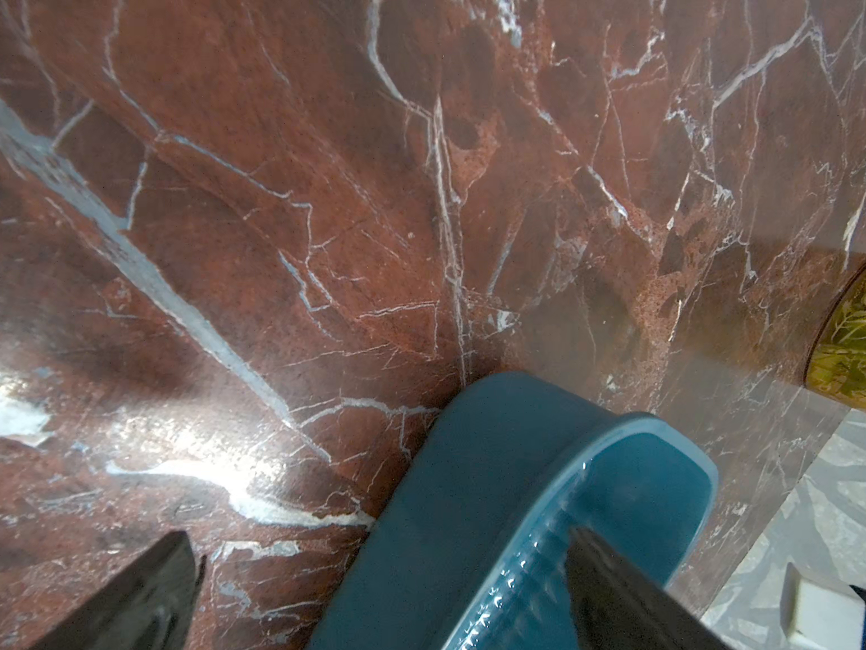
the shallow teal plastic storage box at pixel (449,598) left/right of gripper - right
forward distance from the jaw tips along the approach axis to the shallow teal plastic storage box - 0.8 inches
